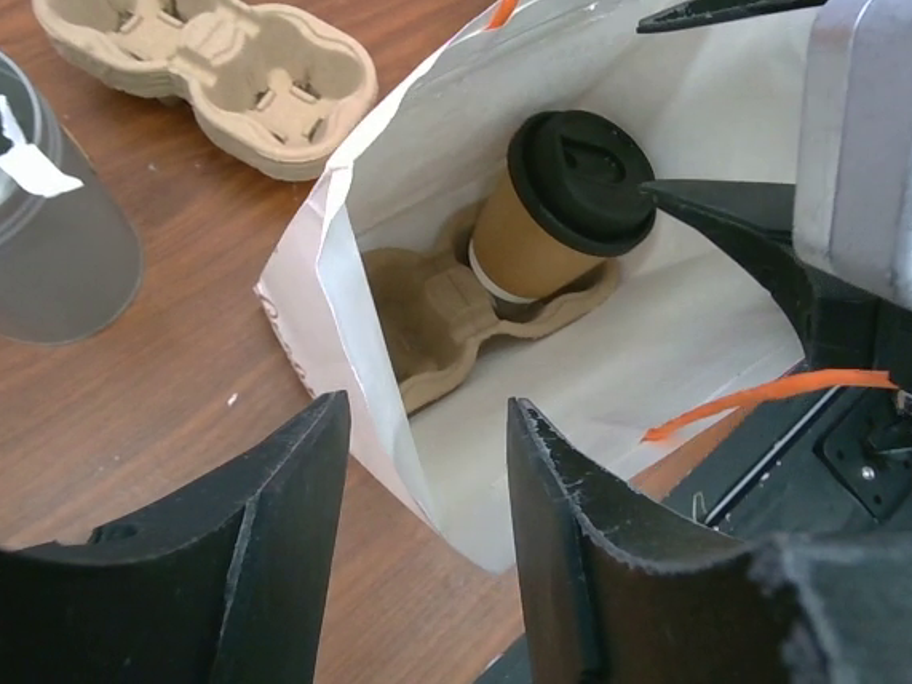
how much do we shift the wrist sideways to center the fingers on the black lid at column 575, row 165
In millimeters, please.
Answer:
right 71 millimeters
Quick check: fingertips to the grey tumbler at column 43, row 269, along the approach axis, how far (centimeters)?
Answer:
13.8 centimeters
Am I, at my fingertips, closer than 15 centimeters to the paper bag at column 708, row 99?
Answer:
no
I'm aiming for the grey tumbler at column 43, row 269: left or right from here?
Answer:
left
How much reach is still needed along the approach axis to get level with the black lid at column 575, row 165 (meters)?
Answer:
0.195 meters
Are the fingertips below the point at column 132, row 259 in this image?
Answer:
yes
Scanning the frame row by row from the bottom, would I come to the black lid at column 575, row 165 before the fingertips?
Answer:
no
